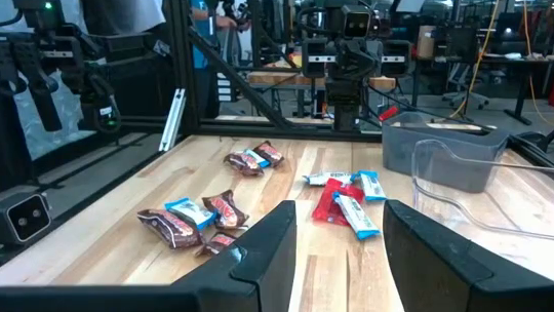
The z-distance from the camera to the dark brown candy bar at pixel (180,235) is 37.5cm.
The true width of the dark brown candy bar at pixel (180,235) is 2.8cm.
